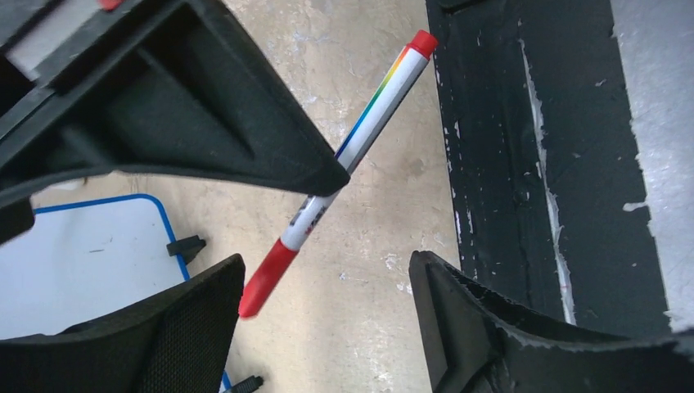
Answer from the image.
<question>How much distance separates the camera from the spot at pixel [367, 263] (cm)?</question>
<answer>28.4 cm</answer>
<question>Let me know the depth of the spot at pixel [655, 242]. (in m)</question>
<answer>0.196 m</answer>
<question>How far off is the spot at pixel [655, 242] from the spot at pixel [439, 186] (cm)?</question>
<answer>12.9 cm</answer>
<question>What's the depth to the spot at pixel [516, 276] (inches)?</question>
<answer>9.1 in</answer>
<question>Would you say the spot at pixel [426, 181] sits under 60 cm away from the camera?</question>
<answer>Yes</answer>
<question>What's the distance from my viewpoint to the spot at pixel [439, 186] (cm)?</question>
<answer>26.1 cm</answer>
